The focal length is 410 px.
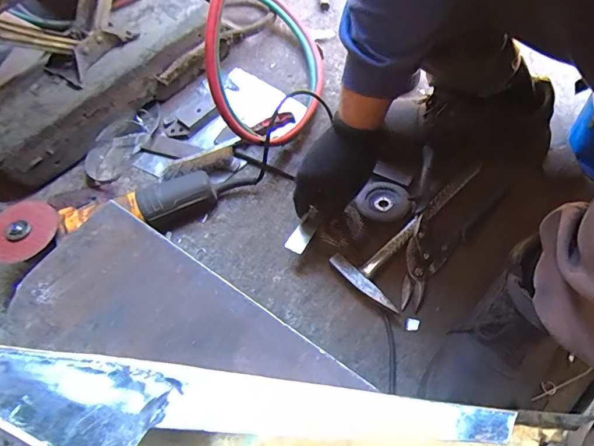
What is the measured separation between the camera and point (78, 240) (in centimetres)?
38.0

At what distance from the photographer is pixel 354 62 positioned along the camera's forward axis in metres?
0.423

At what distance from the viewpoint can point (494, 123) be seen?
1.784ft

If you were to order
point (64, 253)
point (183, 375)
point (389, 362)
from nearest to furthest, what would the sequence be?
point (183, 375) < point (64, 253) < point (389, 362)

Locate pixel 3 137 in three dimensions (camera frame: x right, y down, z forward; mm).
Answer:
(-414, -124, 660)

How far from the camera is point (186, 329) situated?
0.331 metres

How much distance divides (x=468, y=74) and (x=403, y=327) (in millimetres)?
339

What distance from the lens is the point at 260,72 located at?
80.8 centimetres

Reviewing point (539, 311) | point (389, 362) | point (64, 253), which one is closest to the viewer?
point (539, 311)

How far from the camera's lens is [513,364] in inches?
16.99

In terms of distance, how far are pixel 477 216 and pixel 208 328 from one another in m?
0.424

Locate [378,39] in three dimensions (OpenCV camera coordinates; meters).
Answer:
(0.077, -0.171, 0.368)

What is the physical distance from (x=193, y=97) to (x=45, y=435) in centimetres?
64.6

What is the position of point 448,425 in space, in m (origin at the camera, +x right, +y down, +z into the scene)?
(0.084, 0.111, 0.214)

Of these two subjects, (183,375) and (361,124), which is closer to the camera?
(183,375)

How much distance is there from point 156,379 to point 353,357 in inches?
12.89

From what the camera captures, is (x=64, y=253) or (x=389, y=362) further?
(x=389, y=362)

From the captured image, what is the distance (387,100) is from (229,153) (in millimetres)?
333

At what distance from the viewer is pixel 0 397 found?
0.919 feet

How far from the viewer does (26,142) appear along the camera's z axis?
0.662 m

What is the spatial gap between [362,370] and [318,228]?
202 mm

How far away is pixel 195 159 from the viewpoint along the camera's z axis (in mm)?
695
